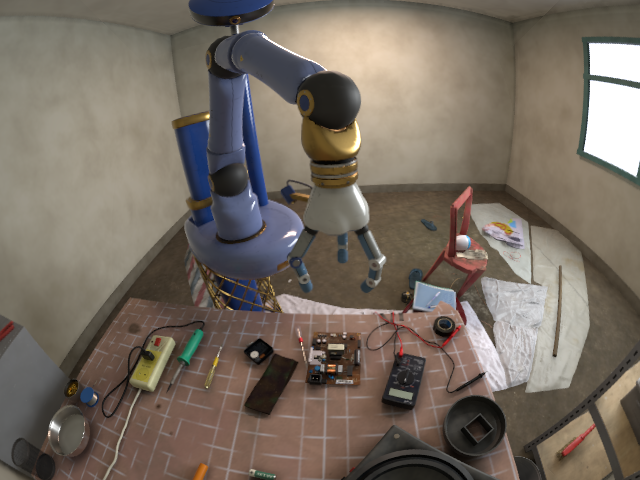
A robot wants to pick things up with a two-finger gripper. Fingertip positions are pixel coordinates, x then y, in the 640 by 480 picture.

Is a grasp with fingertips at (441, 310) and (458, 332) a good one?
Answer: No

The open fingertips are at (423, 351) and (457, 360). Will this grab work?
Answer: No

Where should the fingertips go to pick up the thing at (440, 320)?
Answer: [[433, 320], [453, 342]]

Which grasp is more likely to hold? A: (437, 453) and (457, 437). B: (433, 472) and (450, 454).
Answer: A

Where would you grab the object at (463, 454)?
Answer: [[443, 457], [458, 440]]

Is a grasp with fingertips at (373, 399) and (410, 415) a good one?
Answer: No

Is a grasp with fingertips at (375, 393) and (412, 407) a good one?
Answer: No

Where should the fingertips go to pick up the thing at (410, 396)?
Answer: [[385, 374], [424, 384]]

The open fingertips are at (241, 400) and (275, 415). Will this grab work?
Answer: No

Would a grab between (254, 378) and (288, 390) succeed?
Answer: Yes

